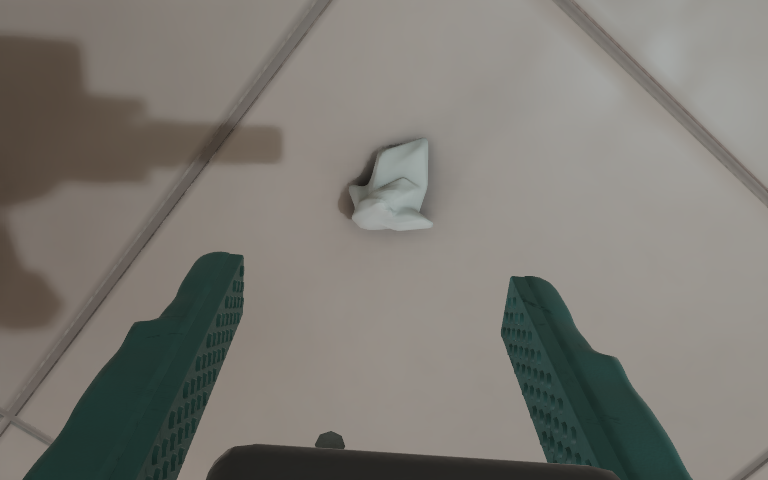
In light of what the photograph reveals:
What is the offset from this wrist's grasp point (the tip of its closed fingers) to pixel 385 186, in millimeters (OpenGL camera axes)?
(3, 40, -152)

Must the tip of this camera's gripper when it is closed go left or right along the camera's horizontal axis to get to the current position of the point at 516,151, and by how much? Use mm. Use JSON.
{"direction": "right", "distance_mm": 69}

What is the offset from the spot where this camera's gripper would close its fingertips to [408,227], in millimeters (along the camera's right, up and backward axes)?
(14, 20, -148)

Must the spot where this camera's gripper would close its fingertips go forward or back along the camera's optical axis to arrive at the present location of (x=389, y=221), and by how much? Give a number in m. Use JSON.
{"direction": "forward", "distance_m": 0.150}

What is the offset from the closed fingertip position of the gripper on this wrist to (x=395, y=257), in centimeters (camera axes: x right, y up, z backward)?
(0.8, 0.4, -18.7)

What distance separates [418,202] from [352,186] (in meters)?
0.035

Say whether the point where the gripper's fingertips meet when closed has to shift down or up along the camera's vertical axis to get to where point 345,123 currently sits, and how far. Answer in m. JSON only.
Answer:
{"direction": "up", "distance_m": 0.072}

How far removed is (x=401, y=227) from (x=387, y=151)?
40 mm

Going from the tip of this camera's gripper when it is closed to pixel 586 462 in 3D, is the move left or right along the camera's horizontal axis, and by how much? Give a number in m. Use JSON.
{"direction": "right", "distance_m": 0.034}

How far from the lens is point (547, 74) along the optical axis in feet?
1.055

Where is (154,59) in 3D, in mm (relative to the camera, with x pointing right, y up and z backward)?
(-110, 87, -318)

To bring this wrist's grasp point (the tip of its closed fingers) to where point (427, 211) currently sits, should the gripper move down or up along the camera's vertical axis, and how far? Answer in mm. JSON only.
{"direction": "up", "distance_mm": 29}

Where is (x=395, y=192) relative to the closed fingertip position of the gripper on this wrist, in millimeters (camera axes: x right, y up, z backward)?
(8, 36, -147)

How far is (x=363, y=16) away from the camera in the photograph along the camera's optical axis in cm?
31.2

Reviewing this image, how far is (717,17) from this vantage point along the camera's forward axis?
31.3 cm

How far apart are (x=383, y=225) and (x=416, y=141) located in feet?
0.149

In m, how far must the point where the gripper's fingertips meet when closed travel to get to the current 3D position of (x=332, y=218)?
0.182

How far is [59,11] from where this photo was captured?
310 millimetres

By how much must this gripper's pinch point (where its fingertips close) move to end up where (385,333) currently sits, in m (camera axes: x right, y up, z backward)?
(0.003, -0.038, -0.203)

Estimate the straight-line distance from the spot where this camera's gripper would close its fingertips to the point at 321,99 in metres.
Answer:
0.180
